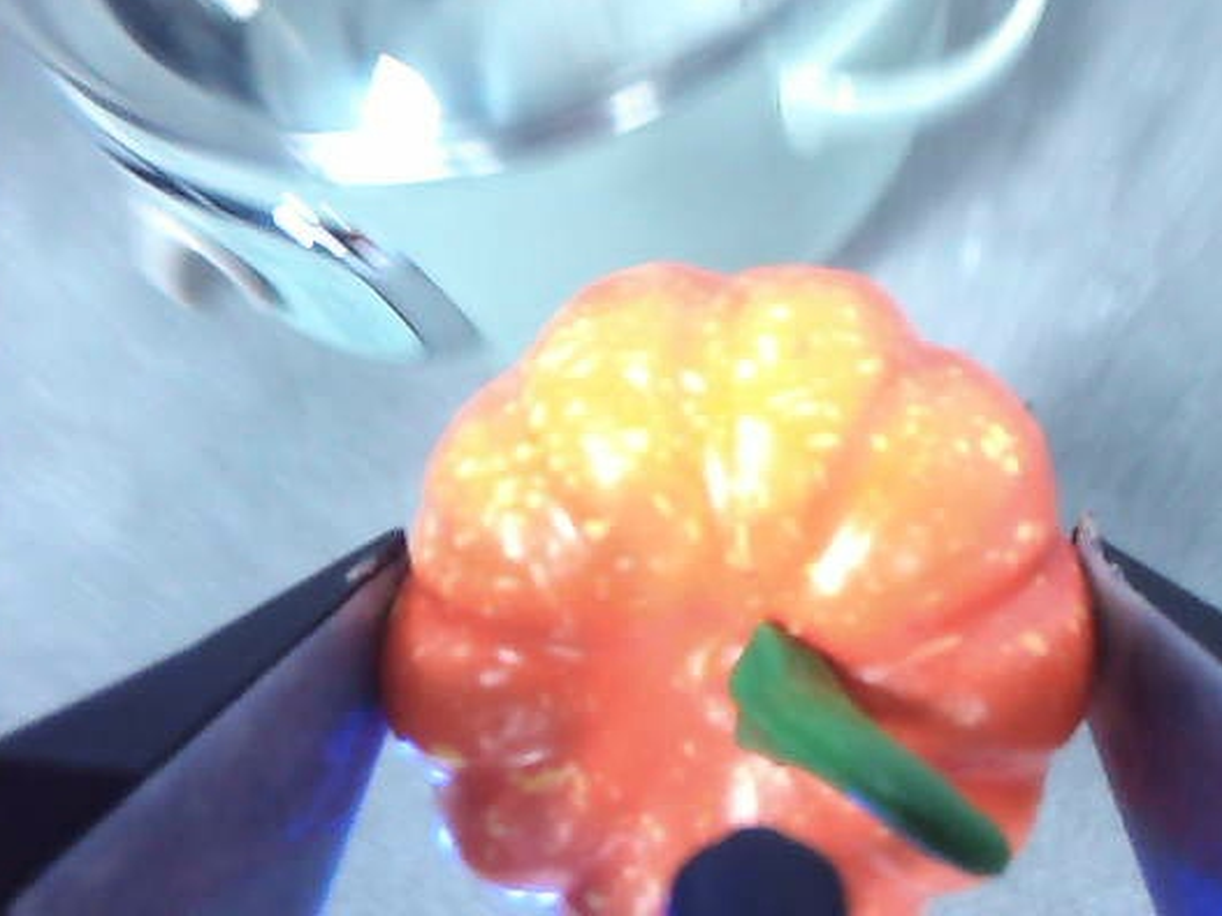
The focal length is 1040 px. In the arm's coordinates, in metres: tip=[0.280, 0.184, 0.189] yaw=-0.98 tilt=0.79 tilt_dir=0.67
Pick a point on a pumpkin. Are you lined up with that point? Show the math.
Pumpkin: at (733, 580)
Going straight down, the gripper lands at: (738, 558)
Offset right in the image ≈ 0.002 m
Offset up in the image ≈ -0.008 m
Image right, in the arm's axes = (cos(yaw), sin(yaw)) = (cos(-0.98), sin(-0.98)) = (0.557, -0.830)
Image up, in the arm's axes = (-sin(yaw), cos(yaw)) = (0.830, 0.557)
Move = offset right × image right + offset up × image up = 0.002 × (0.557, -0.830) + (-0.008) × (0.830, 0.557) = (-0.006, -0.006) m
New position = tip + move = (0.280, 0.184) + (-0.006, -0.006) = (0.274, 0.178) m
Length of the move = √((-0.006)² + (-0.006)²) = 0.008 m
Lined up (within 0.02 m)? 0.008 < 0.02, so yes
